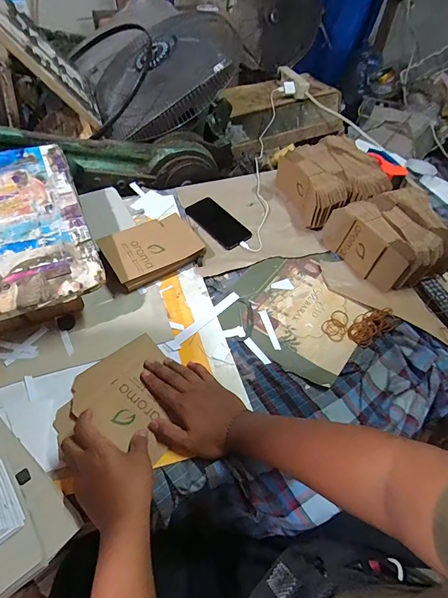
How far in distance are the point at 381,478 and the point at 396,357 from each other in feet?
1.19

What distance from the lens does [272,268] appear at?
0.82m

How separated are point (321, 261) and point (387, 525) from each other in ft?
1.82

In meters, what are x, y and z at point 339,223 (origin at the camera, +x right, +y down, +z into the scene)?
(0.254, -0.164, 0.816)

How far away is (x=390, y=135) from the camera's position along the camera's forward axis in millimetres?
2254

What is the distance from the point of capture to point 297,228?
0.89 metres

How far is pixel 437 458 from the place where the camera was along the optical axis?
33.7cm

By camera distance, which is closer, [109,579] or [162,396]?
[109,579]

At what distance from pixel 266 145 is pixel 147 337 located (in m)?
1.03

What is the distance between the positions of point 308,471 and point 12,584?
36.1 cm

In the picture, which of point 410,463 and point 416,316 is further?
point 416,316

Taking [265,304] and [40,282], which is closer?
[40,282]

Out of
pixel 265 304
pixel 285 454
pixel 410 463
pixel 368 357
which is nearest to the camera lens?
pixel 410 463

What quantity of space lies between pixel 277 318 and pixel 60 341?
40.8 cm

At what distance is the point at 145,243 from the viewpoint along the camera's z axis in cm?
77.7

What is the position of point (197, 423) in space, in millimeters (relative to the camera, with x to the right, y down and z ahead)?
(-39, 181, 539)

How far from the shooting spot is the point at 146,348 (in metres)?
0.66

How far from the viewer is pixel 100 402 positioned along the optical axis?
570 mm

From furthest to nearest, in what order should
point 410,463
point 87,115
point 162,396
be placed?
point 87,115 > point 162,396 > point 410,463

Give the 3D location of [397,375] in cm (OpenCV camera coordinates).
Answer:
(30.1, 13.3, 64.6)

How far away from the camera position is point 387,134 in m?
2.28

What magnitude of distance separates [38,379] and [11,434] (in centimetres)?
9.6

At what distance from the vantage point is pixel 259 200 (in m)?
0.95
